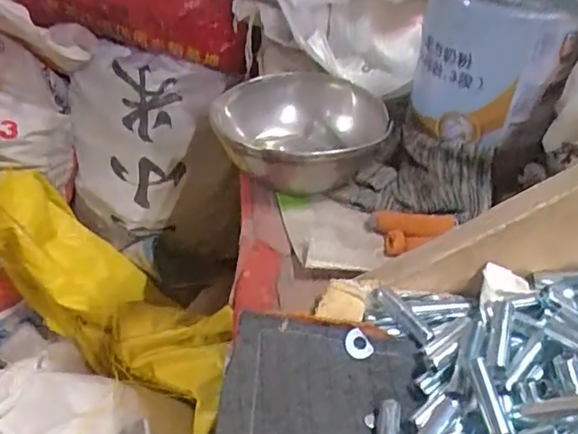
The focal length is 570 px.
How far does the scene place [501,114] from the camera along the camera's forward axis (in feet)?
1.584

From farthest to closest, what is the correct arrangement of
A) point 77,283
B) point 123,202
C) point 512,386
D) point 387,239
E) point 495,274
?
point 123,202 > point 77,283 > point 387,239 > point 495,274 > point 512,386

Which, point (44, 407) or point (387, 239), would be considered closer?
point (387, 239)

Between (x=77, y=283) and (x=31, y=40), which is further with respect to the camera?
(x=77, y=283)

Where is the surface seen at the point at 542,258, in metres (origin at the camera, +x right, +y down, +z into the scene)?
(0.168, 0.028, 0.378)

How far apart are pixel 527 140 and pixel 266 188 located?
0.775ft

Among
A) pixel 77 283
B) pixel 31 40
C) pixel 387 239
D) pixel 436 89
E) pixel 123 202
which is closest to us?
pixel 387 239

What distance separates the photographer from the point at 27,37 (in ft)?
2.317

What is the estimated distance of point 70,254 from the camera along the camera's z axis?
87.5cm

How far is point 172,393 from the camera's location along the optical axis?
2.435ft

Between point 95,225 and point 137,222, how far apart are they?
0.237 feet

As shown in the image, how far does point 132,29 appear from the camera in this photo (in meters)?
0.837

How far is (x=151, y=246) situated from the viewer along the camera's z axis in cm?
97.6

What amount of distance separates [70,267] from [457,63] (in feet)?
2.108

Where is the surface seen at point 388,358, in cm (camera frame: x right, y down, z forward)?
(6.3, 8.9, 35.8)

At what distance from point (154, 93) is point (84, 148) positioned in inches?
6.53

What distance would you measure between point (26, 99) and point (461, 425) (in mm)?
740

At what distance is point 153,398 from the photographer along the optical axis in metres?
0.738

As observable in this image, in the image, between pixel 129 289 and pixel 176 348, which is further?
pixel 129 289

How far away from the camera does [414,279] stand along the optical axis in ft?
1.254

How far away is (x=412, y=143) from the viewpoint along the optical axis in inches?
21.44

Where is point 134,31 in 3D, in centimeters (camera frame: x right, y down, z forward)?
(-22.3, -26.6, 81.8)

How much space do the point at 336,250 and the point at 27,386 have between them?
0.501 meters
